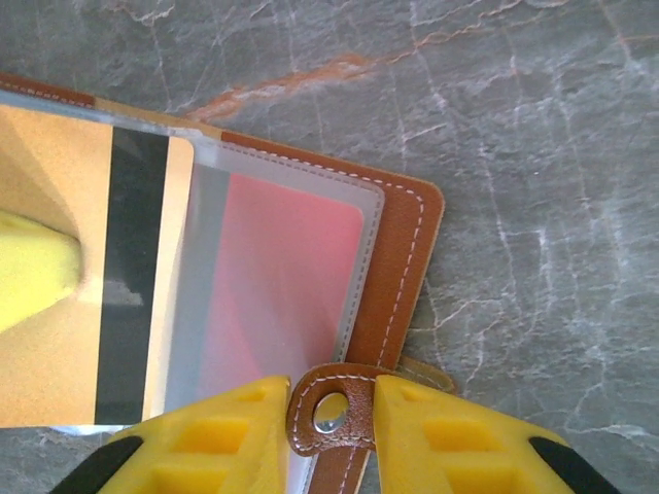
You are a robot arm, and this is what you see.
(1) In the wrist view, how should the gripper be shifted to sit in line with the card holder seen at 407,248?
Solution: Right: 0.6 inches and up: 1.2 inches
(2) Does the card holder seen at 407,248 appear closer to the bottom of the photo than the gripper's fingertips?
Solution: No
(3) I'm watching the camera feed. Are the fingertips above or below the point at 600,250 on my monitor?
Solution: Below
